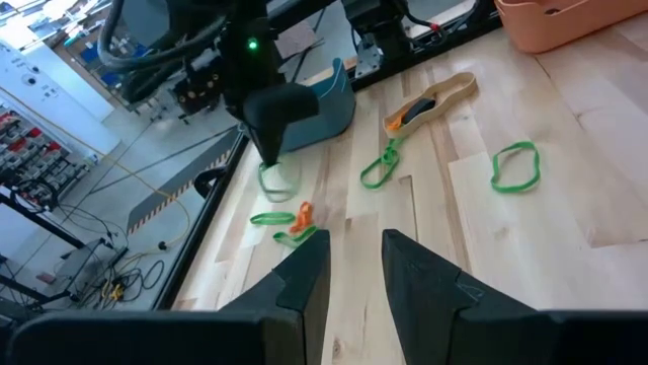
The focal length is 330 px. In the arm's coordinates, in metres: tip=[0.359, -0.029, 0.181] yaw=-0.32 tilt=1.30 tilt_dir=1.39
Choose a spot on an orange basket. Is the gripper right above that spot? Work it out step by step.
Orange basket: at (545, 23)
Going straight down, the gripper lands: below the image
Offset right in the image: about 0.227 m
Offset up in the image: about 0.361 m
Image right, in the arm's axes = (cos(yaw), sin(yaw)) = (cos(-0.32), sin(-0.32)) = (0.949, -0.315)
Image up, in the arm's axes = (-sin(yaw), cos(yaw)) = (0.315, 0.949)
Move = offset right * image right + offset up * image up = 0.227 * (0.949, -0.315) + 0.361 * (0.315, 0.949) = (0.329, 0.271) m
Target = tip + move = (0.359, -0.029) + (0.329, 0.271) = (0.688, 0.242) m
Length of the move = sqrt(0.329^2 + 0.271^2) = 0.426 m
Lined up (within 0.02 m)? 0.426 >= 0.02, so no
